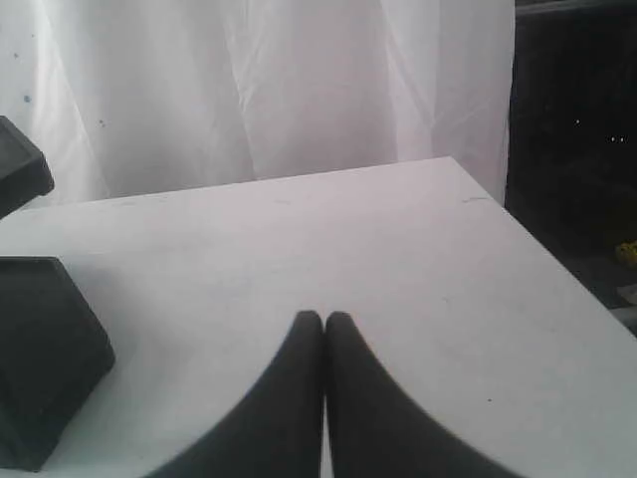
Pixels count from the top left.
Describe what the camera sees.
A mostly bare white tabletop fills the view, with a white curtain hanging behind it and a dark area to the right. A dark, angular object is partly visible at the left edge. The dark fingers of the gripper reach in from the bottom.
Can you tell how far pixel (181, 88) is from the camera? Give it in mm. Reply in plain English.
The depth is 750 mm.
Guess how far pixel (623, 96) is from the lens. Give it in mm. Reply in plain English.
I'd say 1181 mm.
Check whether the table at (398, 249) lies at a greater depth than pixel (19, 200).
Yes.
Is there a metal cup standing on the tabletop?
No, there is no metal cup on the tabletop.
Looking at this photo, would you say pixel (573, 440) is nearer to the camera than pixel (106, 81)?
Yes.
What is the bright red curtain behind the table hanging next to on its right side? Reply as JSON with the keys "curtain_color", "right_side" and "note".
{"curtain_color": "white", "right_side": "a dark area", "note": "The curtain is white, not bright red."}
